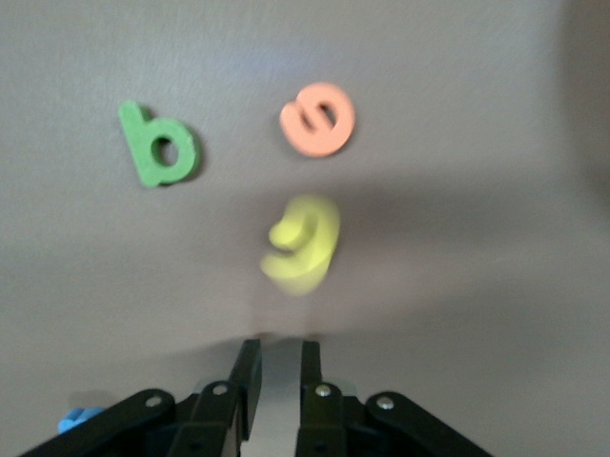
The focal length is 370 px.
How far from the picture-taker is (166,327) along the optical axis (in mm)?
163

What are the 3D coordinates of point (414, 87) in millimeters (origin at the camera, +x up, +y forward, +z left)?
(55, 142, -41)

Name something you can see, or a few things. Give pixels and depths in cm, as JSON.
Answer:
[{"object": "blurred yellow letter", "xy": [303, 243], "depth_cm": 15.2}]

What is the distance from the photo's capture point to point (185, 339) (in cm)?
16.4

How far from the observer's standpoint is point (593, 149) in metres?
0.15

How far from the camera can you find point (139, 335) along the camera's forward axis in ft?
0.54

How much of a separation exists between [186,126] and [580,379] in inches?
8.11

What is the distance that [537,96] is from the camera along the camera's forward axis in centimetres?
14.2

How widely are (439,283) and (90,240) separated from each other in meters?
0.15

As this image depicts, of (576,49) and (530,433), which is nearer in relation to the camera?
(576,49)

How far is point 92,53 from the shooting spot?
0.14m

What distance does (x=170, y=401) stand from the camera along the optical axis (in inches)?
4.38

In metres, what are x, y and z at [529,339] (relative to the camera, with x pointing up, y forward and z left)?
(-0.049, 0.163, -0.099)

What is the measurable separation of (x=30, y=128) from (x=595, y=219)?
0.23 m

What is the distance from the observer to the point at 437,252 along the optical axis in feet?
0.51

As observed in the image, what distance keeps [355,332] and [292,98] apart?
10.2 centimetres

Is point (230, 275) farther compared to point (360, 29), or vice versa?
point (230, 275)
